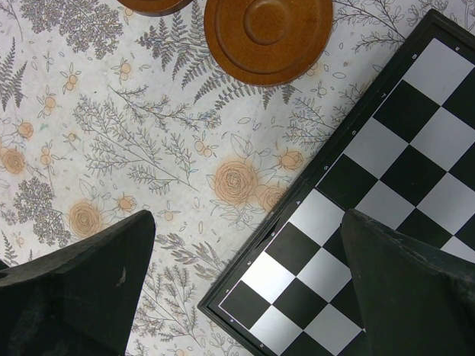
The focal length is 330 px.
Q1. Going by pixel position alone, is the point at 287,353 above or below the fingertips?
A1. below

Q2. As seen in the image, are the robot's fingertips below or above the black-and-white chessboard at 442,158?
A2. below

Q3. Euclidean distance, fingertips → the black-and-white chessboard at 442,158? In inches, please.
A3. ~7.2in

